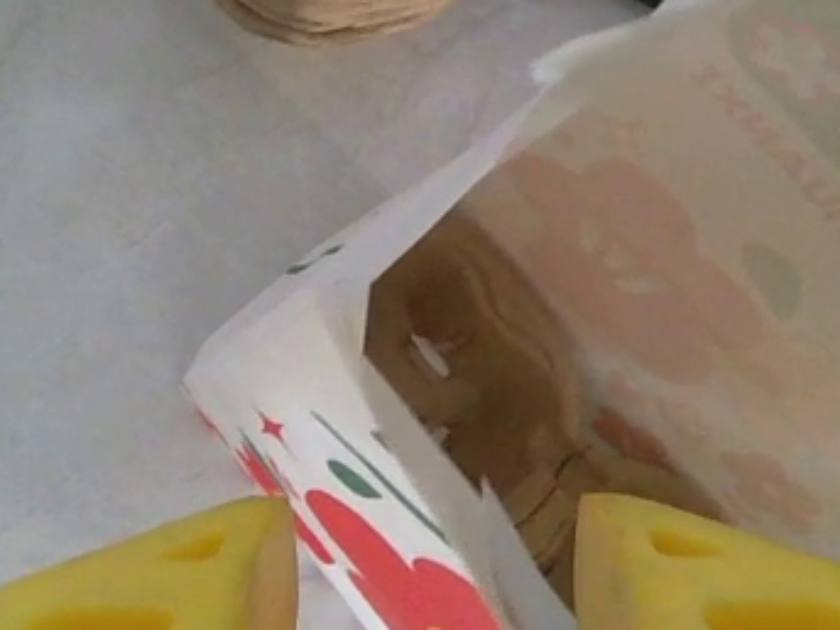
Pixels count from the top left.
- How much lateral travel brings the tool tip in line with the paper bag at pixel (836, 251)?
(1) 0.09 metres to the left (2) 0.09 metres to the right
- (2)
- fingertips to the paper bag at pixel (836, 251), forward component along the gripper's pointing direction only?
(1) 0.12 metres (2) 0.07 metres
- (1)
